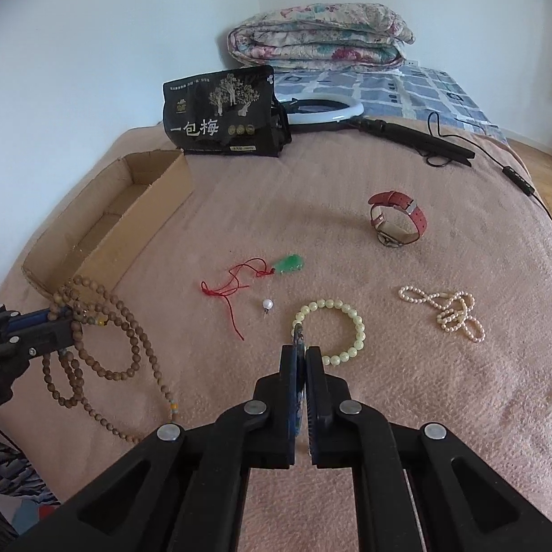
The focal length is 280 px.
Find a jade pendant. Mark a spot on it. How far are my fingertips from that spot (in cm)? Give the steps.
Where the fingertips would meet: at (296, 356), depth ≈ 12.9 cm
Jade pendant: at (289, 263), depth ≈ 27.1 cm
Forward = object depth − fingertip depth = 27.1 − 12.9 = 14.2 cm
Right of the fingertips ≈ -0.6 cm
Down from the fingertips ≈ -5.3 cm
Total distance = √(forward² + right² + down²) = √(14.2² + (-0.6)² + (-5.3)²) = 15.2 cm
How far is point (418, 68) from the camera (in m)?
1.003
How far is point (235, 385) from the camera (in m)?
0.206
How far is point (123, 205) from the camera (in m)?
0.380
